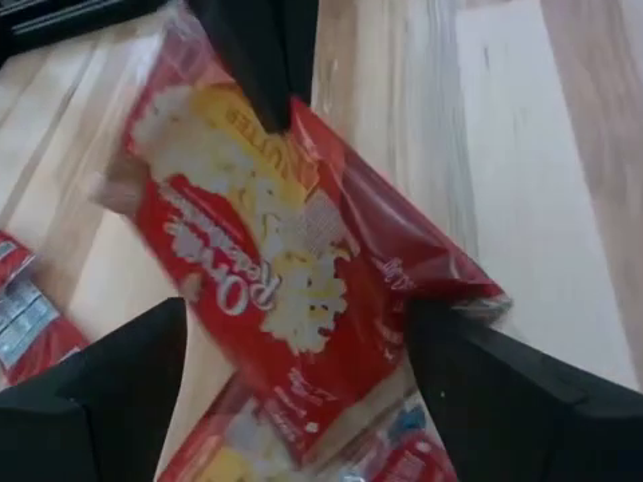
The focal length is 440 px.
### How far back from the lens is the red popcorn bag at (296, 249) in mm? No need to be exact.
roughly 128 millimeters

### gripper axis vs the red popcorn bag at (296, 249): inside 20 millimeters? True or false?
true

